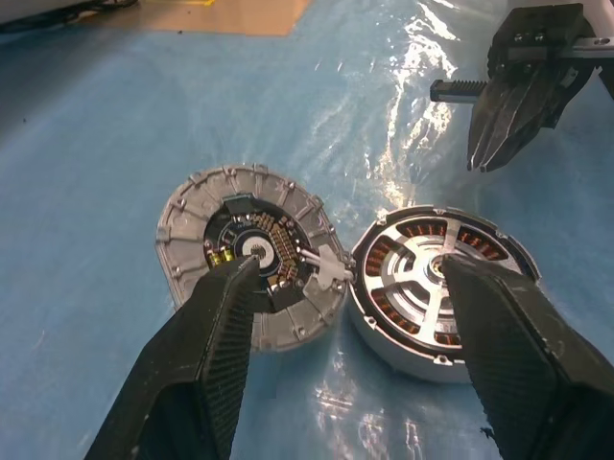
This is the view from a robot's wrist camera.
[request] How far is the spot at pixel column 222, row 119 from where the picture was taken?
Options: 0.62 m | 0.34 m
[reply] 0.34 m
[request] Depth to the spot at pixel column 494, row 126, please.
Options: 0.71 m | 0.36 m | 0.10 m | 0.19 m
[reply] 0.19 m
[request] i need the depth for the spot at pixel column 402, row 36
Options: 0.43 m | 0.14 m | 0.76 m | 0.25 m
[reply] 0.43 m
